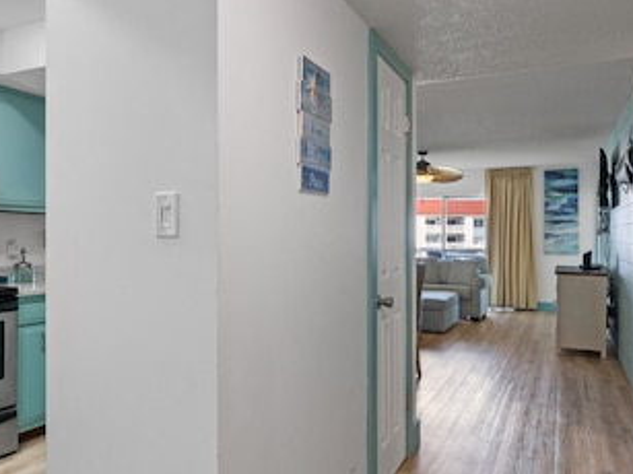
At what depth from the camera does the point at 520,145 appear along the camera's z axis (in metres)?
8.87

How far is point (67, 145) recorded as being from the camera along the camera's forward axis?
1730 mm

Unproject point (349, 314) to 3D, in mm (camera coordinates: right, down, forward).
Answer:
(114, 303, 2531)

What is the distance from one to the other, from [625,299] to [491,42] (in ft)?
12.5

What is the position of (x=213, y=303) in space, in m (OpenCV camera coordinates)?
(-0.25, 0.16, 1.53)

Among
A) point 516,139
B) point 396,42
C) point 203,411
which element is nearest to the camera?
point 203,411

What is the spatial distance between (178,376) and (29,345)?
7.36ft

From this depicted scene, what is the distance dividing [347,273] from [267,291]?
0.76 m

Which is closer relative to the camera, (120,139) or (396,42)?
(120,139)

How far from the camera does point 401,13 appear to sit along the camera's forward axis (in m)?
2.70

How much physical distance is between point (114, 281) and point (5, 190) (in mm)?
2343

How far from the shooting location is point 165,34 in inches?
63.1

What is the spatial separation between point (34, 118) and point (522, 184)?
9.00 m

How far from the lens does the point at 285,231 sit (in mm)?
1914

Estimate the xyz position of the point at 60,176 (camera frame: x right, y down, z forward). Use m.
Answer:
(-0.73, -0.17, 1.74)

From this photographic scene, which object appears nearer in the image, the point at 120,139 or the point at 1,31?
the point at 120,139

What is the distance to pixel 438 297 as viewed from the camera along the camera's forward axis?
8.39m

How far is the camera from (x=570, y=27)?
118 inches

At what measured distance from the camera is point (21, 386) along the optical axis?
330 cm

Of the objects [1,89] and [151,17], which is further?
[1,89]

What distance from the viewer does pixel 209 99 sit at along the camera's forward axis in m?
1.54

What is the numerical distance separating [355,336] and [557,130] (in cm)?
591

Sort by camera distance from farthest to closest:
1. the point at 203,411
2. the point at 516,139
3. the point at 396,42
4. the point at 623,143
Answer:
the point at 516,139 → the point at 623,143 → the point at 396,42 → the point at 203,411
